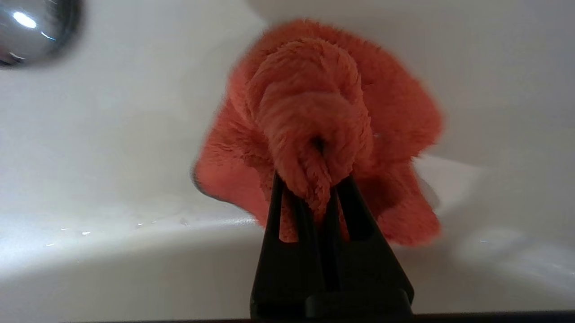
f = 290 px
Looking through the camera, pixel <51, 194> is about 6.9 inches away.
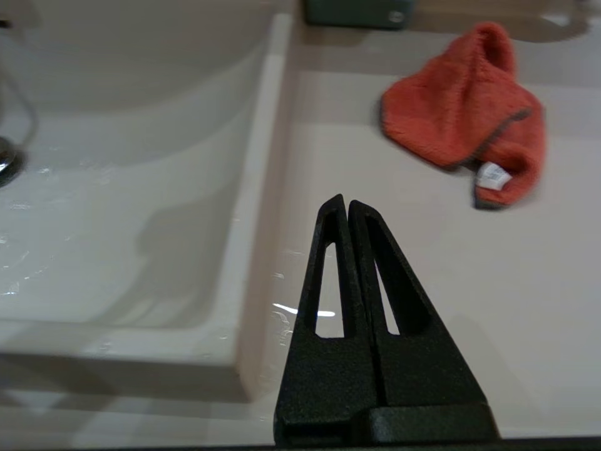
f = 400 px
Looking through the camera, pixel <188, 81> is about 15.2 inches away.
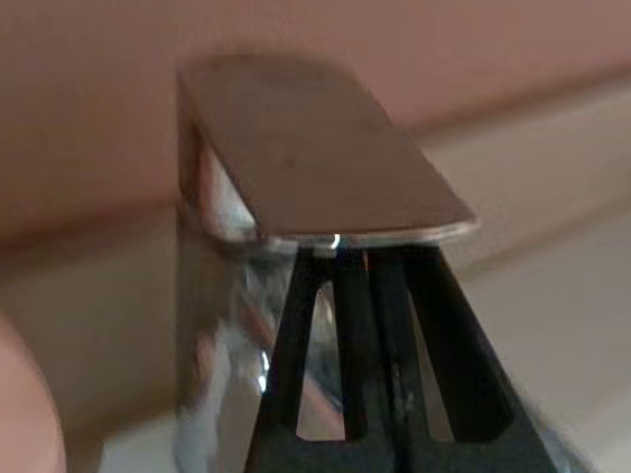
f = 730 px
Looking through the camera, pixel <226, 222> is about 6.3 inches away.
